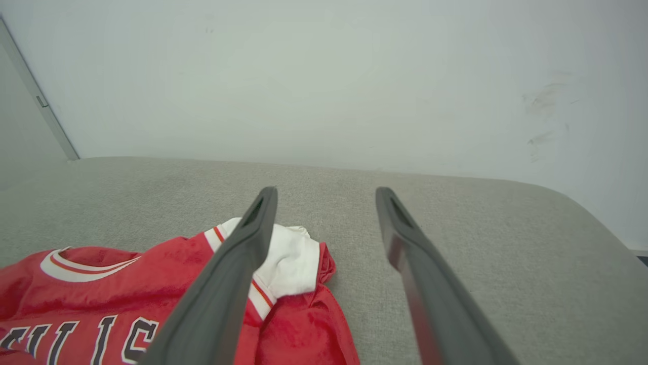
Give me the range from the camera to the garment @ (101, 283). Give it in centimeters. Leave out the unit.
22.0
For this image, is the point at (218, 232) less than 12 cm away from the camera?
No
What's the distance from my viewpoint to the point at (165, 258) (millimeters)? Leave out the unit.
231
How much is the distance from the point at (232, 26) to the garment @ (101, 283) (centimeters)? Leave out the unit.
54.8
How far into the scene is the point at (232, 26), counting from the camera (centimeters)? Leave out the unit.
54.7
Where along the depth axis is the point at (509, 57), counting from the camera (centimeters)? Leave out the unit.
48.4
